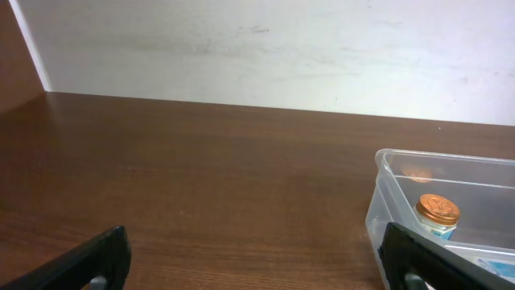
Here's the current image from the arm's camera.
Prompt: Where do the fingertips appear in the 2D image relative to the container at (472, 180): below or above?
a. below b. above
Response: a

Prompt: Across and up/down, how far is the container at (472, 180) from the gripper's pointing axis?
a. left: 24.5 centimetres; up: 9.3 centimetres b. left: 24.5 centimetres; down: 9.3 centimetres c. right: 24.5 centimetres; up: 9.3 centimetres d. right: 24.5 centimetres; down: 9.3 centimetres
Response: d

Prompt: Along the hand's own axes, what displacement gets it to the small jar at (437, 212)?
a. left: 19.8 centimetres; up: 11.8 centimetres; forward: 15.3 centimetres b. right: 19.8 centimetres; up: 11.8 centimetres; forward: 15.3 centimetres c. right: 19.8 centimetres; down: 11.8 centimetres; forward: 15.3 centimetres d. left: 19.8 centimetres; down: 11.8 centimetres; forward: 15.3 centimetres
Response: c

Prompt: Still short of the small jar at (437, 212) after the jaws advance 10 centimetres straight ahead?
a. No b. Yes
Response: b

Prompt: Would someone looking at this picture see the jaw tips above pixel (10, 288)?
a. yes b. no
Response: a

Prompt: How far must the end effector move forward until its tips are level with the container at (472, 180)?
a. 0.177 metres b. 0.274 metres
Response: a

